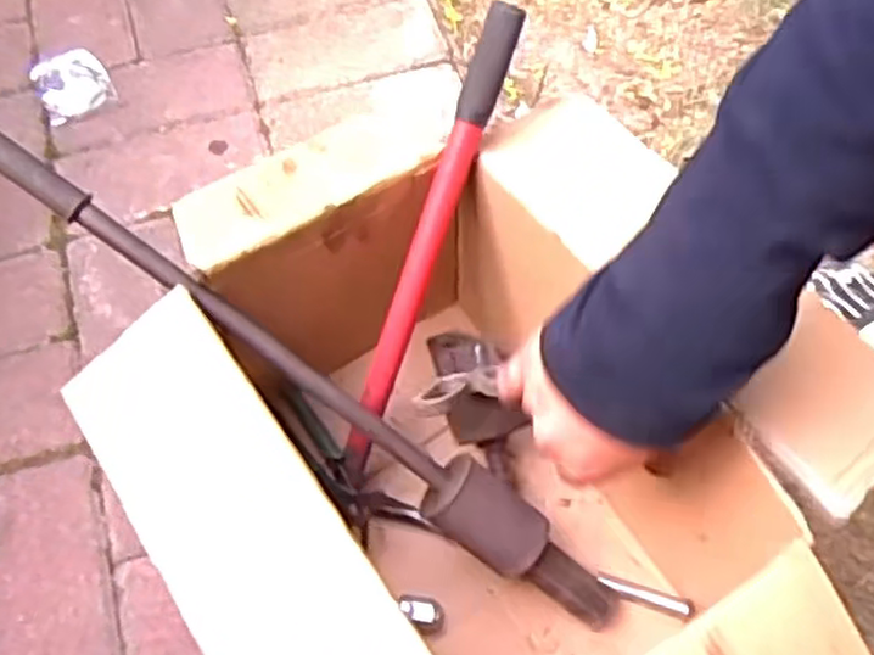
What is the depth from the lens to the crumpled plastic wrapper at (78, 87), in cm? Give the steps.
Opposite edges: (39, 99), (106, 68)
Real size across the view ~ 7.1 cm
Apparent size = sqrt((106 - 39)**2 + (99 - 68)**2) = 74 px
Focal length ~ 870 px
Depth = focal length * real size / apparent size = 870 * 7.1 / 74 = 83.5 cm
